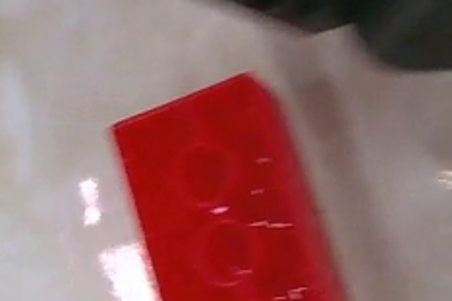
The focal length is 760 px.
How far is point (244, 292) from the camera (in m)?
0.144
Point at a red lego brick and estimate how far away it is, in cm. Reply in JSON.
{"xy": [238, 251], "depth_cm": 14.6}
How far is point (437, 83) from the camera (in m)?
0.166
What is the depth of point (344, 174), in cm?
16.6
